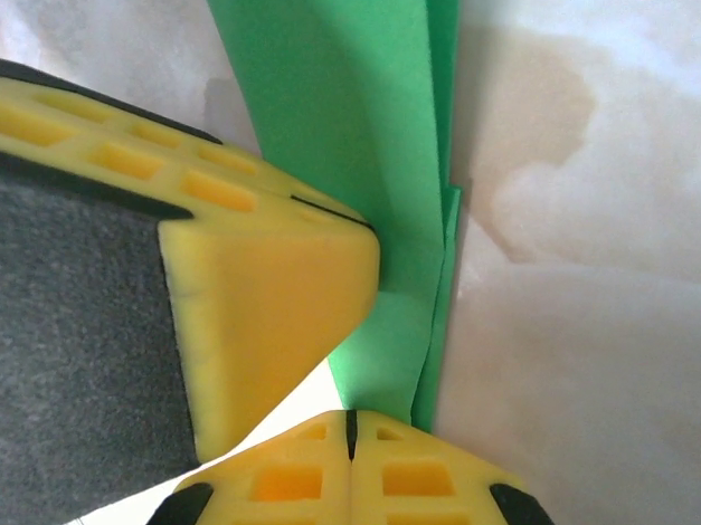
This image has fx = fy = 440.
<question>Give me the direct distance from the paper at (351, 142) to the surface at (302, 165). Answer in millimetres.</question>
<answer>13 mm.</answer>
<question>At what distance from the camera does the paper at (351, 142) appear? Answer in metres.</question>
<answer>0.076 m.</answer>
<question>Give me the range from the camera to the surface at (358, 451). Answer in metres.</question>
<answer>0.073 m.</answer>
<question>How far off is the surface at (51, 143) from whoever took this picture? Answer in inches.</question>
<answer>2.2 in.</answer>
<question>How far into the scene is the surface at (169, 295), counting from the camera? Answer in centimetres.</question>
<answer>4.7 cm.</answer>
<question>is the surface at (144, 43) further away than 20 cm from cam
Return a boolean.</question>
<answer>False</answer>
